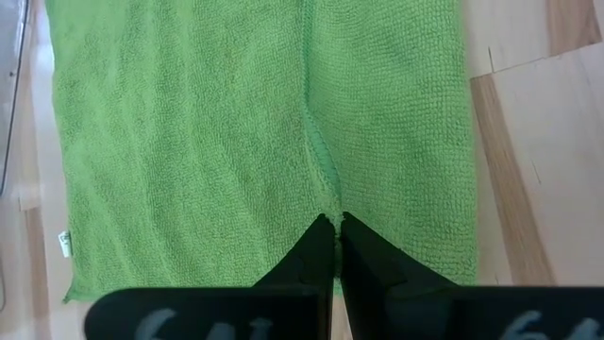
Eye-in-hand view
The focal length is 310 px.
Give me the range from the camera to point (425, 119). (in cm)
12.8 centimetres
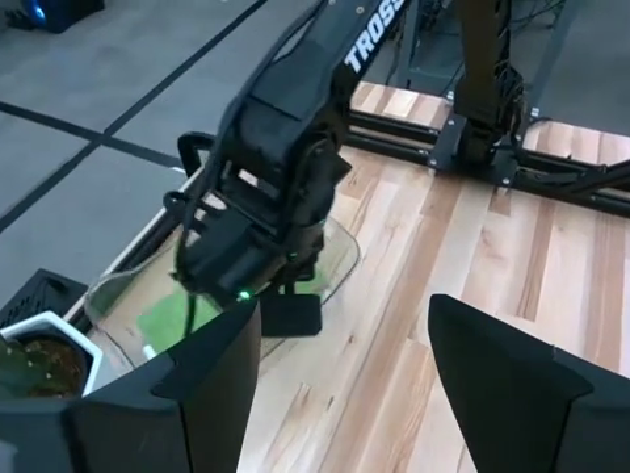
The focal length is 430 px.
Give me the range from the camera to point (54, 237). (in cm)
166.3 centimetres
